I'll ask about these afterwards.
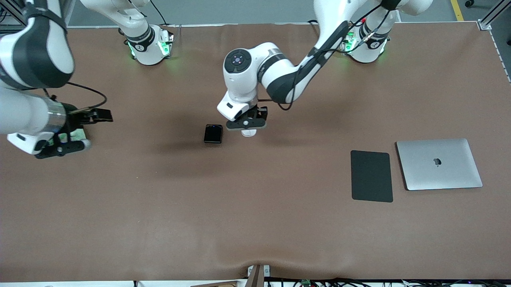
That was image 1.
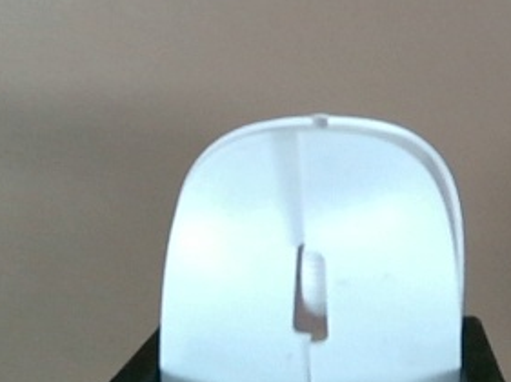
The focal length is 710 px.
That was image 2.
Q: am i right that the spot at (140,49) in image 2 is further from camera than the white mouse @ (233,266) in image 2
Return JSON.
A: {"answer": true}
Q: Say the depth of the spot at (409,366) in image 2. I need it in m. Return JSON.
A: {"answer_m": 0.129}
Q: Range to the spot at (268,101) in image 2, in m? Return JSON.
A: {"answer_m": 0.318}
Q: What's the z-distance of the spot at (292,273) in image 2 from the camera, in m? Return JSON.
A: {"answer_m": 0.130}
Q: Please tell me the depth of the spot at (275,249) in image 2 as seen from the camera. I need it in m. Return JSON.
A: {"answer_m": 0.130}
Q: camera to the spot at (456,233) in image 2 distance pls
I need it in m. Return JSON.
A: {"answer_m": 0.129}
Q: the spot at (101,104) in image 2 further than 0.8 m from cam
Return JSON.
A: {"answer": false}
